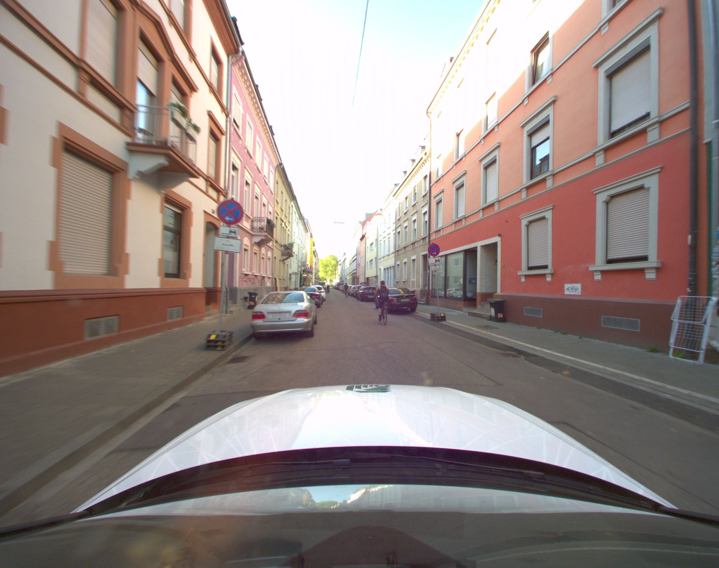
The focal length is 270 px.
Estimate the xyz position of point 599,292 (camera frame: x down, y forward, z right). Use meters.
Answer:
(0.26, 7.37, 6.43)

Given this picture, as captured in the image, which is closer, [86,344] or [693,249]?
[86,344]

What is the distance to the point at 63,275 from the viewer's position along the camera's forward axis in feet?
15.3

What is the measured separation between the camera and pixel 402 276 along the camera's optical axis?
87.6 feet

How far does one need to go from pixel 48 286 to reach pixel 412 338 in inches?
305

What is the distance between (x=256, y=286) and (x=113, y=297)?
12.1 meters

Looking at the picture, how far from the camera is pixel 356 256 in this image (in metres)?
68.5

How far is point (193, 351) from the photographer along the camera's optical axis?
5826mm

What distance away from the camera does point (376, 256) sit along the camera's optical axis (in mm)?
40242

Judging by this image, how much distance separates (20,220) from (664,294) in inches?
472

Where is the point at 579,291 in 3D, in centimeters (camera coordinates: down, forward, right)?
(26, 794, 635)

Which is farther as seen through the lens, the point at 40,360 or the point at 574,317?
the point at 574,317

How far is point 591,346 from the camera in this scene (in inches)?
262

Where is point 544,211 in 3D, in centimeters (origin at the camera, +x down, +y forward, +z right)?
(-241, 928, 619)

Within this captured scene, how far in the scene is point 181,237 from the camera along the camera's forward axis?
8721mm

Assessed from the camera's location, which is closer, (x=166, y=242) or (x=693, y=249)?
(x=693, y=249)

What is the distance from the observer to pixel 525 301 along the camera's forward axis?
9.97 m

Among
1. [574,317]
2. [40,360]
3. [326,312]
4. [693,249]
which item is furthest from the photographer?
[326,312]

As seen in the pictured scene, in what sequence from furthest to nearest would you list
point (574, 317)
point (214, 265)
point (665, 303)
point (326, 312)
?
point (326, 312) → point (214, 265) → point (574, 317) → point (665, 303)

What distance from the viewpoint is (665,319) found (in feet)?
19.2

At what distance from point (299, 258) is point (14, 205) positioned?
41.6 meters

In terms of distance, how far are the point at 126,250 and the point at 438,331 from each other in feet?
30.3

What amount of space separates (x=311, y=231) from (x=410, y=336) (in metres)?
60.7
